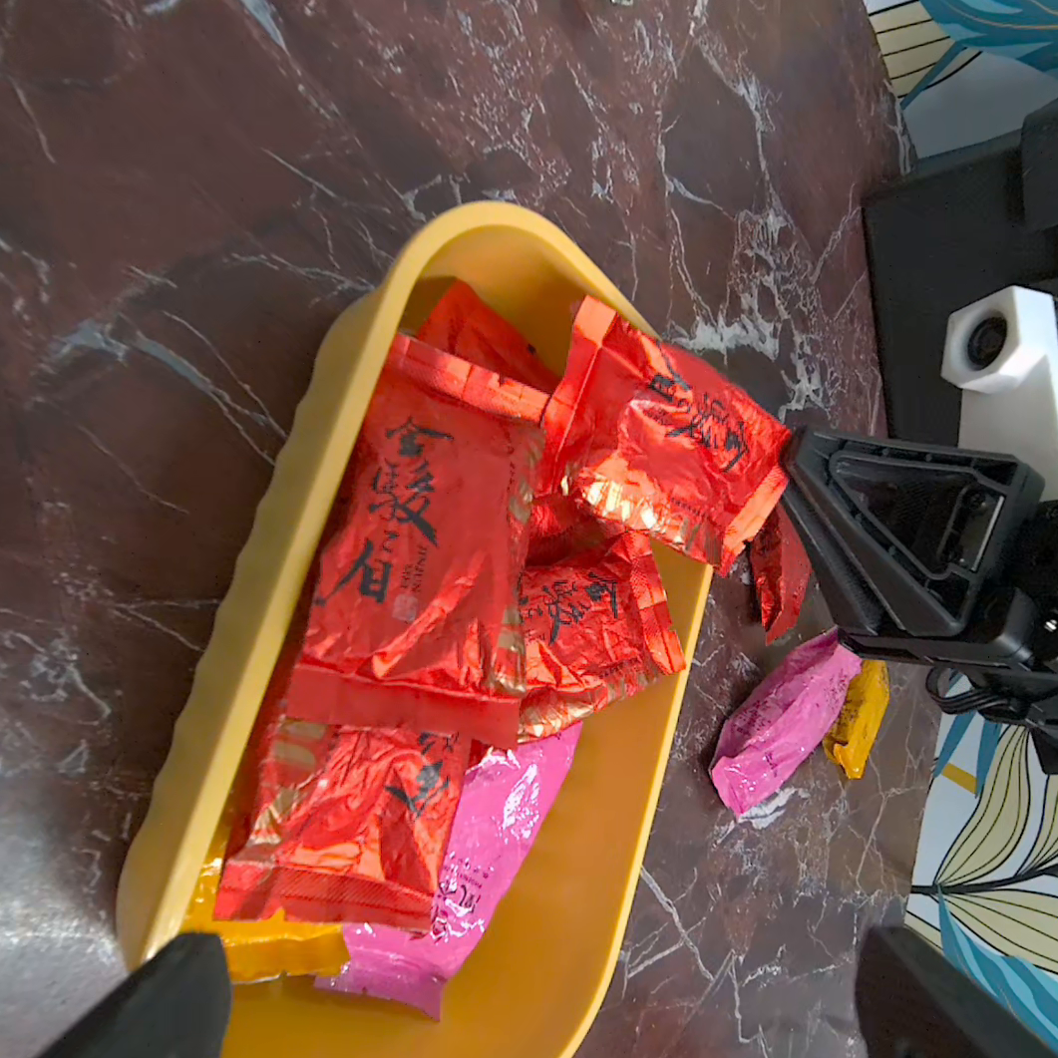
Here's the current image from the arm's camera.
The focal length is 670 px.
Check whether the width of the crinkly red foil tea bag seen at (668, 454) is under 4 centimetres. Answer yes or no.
No
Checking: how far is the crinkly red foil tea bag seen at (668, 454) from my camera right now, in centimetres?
22.1 centimetres
